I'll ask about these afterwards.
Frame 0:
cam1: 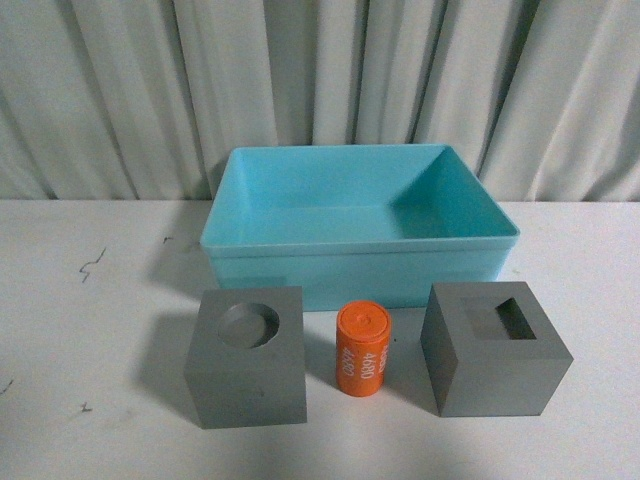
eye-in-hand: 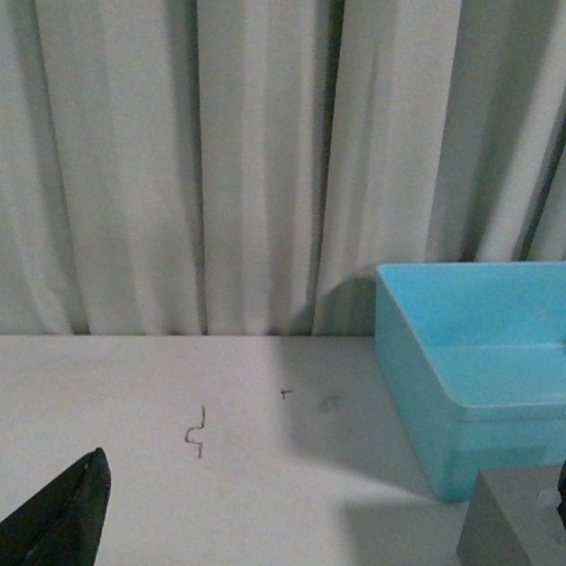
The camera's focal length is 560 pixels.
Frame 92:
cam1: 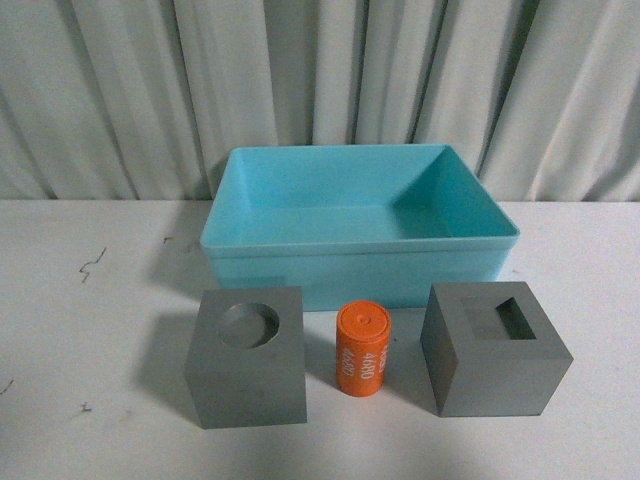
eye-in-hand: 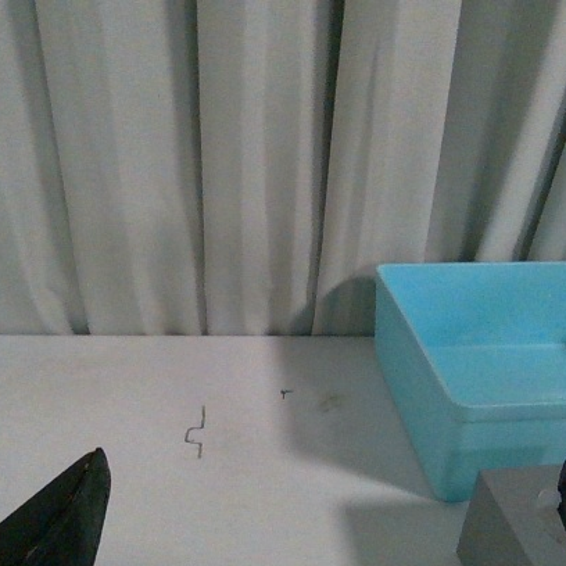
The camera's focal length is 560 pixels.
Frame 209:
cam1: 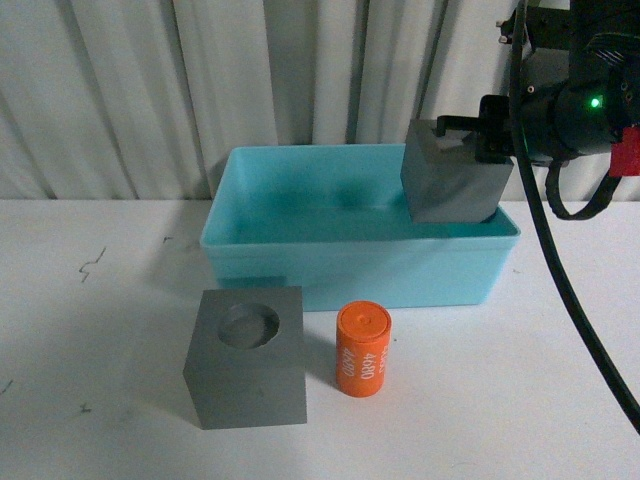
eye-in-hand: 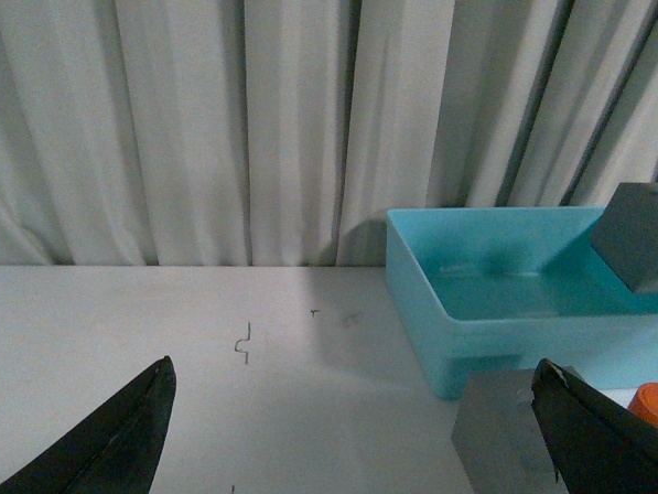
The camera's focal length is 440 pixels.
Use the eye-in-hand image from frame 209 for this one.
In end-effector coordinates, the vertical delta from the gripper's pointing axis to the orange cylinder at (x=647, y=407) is 18.1 cm down.
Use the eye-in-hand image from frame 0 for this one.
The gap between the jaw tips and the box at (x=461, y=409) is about 29.9 cm.
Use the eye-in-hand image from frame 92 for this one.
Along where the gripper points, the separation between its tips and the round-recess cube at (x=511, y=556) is 13.1 cm.
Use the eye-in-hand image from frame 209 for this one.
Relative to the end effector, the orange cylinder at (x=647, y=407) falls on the right.
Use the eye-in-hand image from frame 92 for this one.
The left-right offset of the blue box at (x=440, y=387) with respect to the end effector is 11.2 cm to the right.
